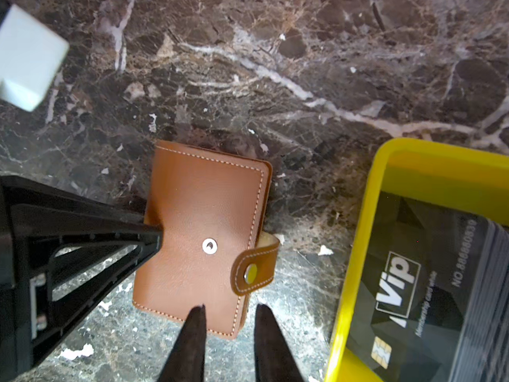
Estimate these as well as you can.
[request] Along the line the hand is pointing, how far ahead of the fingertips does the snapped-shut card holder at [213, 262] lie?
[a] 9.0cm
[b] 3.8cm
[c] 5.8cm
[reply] c
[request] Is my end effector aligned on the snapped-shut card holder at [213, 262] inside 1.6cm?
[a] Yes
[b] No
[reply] b
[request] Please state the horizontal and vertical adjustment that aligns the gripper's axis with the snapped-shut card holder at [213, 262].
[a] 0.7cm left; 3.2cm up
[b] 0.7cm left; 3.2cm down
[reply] b
